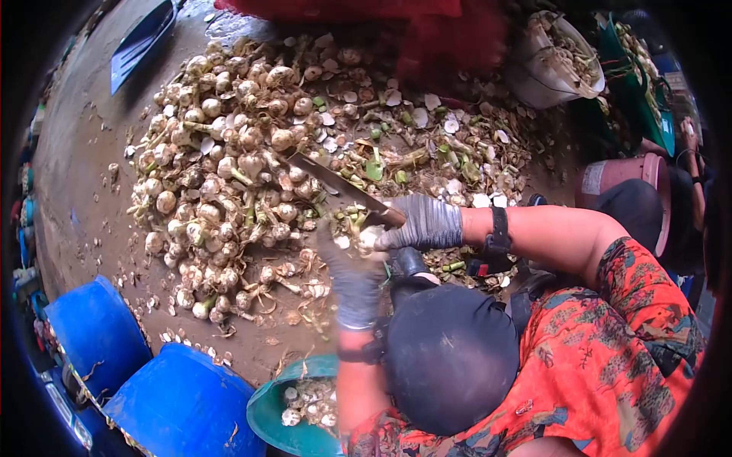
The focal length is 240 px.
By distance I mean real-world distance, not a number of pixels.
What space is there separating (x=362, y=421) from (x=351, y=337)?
0.463 ft

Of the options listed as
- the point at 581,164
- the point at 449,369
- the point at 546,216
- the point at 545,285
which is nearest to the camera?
the point at 449,369

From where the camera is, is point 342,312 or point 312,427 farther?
point 312,427

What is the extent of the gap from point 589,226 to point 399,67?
1.635 feet

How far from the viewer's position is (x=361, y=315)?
0.30m

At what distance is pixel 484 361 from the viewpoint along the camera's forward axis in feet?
0.49

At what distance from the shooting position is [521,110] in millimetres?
507

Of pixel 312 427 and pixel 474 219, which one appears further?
pixel 312 427

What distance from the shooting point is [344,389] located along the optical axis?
0.30 m

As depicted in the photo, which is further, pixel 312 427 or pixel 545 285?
pixel 312 427

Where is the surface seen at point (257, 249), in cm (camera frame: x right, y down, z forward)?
(-28.3, 3.1, 56.7)

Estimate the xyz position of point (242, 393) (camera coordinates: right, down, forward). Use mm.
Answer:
(-404, 506, 561)

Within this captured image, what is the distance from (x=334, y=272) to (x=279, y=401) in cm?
62.3

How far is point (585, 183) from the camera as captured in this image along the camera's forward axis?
513 millimetres

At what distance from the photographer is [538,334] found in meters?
0.17

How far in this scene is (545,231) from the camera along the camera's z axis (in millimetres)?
240

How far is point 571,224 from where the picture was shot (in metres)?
0.22

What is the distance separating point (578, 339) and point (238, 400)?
825 mm

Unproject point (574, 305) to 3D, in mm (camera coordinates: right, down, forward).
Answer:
(213, 69, 162)

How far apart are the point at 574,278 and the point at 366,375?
0.38 metres

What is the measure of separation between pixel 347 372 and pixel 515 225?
12.21 inches

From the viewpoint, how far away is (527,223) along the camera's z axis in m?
0.25

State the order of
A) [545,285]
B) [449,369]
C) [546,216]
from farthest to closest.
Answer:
[545,285] → [546,216] → [449,369]
